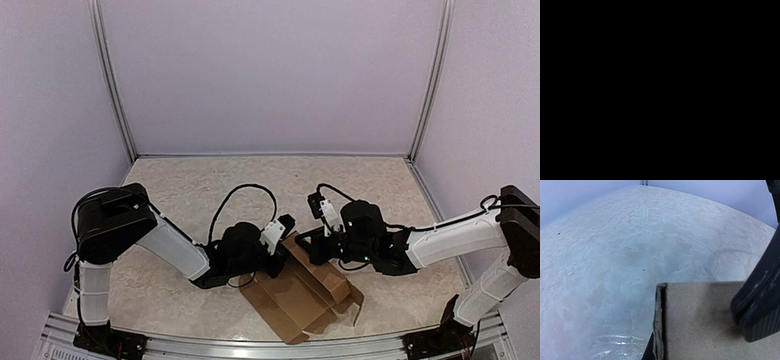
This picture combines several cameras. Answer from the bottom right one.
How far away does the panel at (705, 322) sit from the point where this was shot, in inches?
~2.6 inches.
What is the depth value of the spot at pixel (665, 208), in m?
~0.339 meters.
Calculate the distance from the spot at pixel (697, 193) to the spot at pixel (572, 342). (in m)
~0.622 meters.
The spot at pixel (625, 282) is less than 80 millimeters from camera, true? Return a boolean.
False
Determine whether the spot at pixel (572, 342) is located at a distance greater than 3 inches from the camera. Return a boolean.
True
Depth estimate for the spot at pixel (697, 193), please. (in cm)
~49.3 centimeters.
